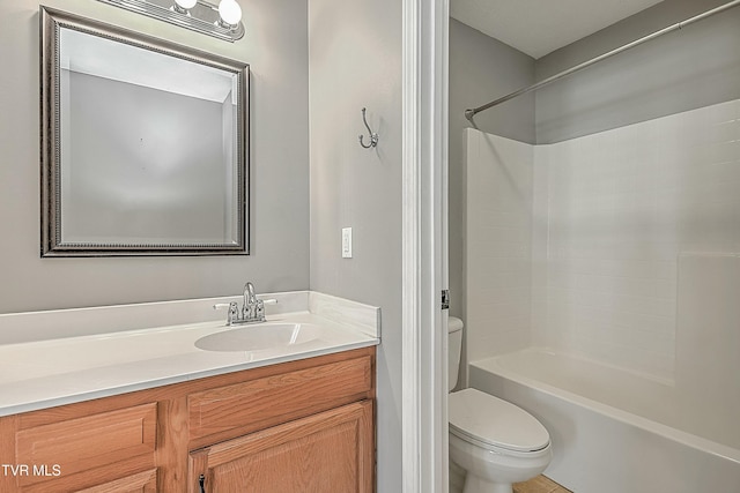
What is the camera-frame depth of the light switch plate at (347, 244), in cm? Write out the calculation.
Edge pixels: (346, 227), (346, 258)
Actual span parallel to the image plane ≈ 12.0 cm
Span in pixels = 258 - 227 = 31 px
Focal length ≈ 360 px
Depth = focal length · actual span / span in pixels = 360 · 12.0 / 31 = 139.4 cm
